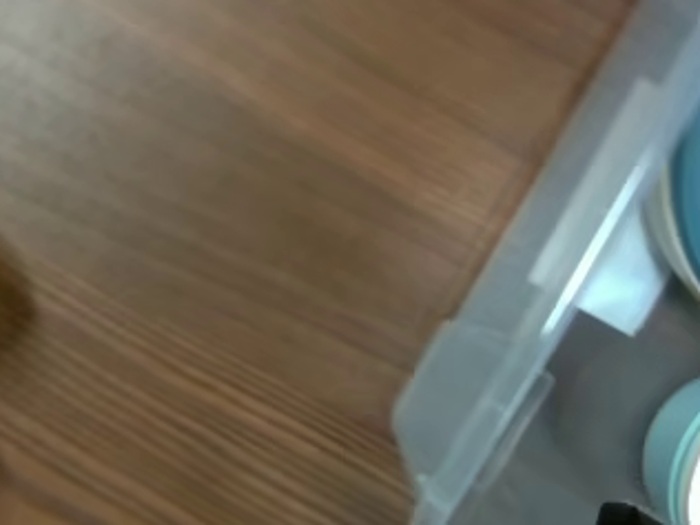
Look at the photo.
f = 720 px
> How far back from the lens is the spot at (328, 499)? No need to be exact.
40 centimeters
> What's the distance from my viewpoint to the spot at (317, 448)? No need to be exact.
40 centimeters
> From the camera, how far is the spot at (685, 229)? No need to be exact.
36 centimeters
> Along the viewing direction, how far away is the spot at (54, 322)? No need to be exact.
37 centimeters
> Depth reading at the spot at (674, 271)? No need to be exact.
42 centimeters
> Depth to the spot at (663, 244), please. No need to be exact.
40 centimeters
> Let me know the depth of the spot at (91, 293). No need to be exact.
37 centimeters
